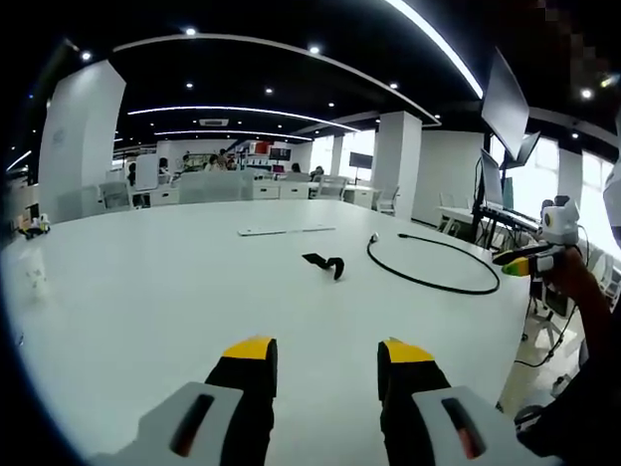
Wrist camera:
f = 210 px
Measured in 3D, the distance from point <175, 358> to point <215, 142> is 7.0 m.
The nearer to the camera, of point <322, 140> and point <160, 323>, is point <160, 323>.
The camera is separated from point <213, 127> by 5.5 m.
The estimated depth of point <281, 162> from the camera is 5.8 m.
From the viewpoint of this photo, point <215, 142> is 5.8 m away.
